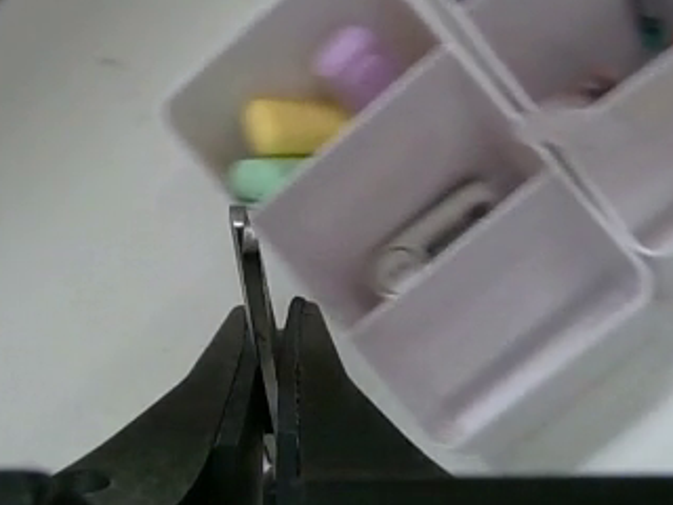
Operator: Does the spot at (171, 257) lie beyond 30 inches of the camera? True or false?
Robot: False
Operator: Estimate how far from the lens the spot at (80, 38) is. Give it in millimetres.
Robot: Around 515 millimetres
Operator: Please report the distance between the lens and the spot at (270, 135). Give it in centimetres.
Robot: Around 30.6 centimetres
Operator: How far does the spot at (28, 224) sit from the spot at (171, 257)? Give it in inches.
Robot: Around 4.2 inches
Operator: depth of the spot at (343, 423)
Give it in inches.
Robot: Around 3.6 inches
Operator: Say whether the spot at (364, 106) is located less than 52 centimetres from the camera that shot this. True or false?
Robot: True
